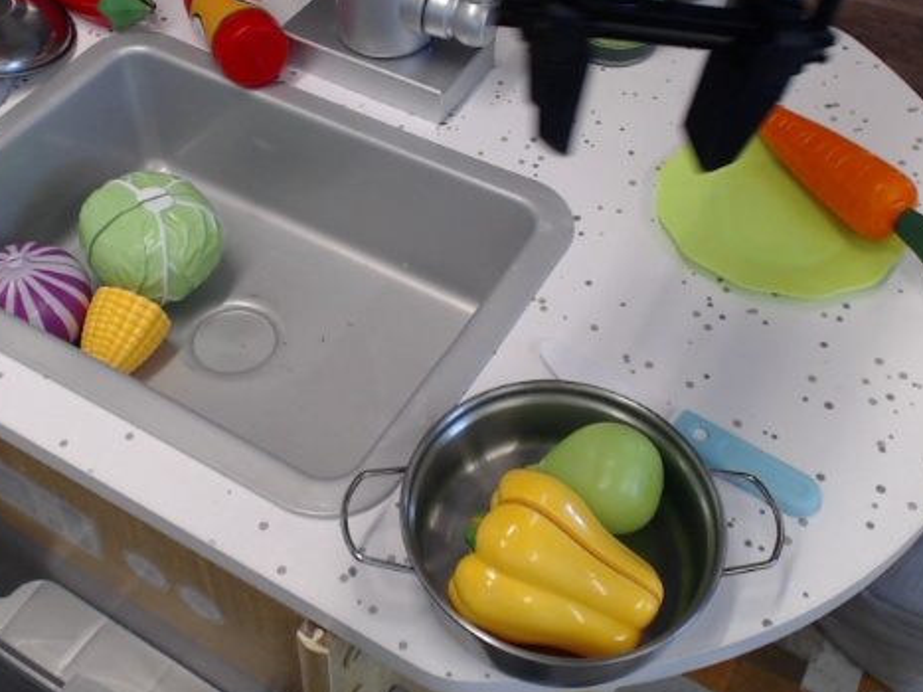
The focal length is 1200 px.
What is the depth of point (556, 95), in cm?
34.7
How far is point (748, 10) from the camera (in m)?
0.350
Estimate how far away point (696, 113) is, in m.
0.382
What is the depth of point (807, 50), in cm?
35.0
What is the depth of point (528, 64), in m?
0.366
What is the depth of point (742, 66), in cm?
34.8
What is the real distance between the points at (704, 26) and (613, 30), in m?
0.026
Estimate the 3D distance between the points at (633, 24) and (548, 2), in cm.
2.8
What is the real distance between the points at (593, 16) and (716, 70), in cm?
5.7
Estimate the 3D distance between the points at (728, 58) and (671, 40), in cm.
2.4
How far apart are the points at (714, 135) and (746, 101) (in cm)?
1.8
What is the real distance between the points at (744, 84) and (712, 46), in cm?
1.4
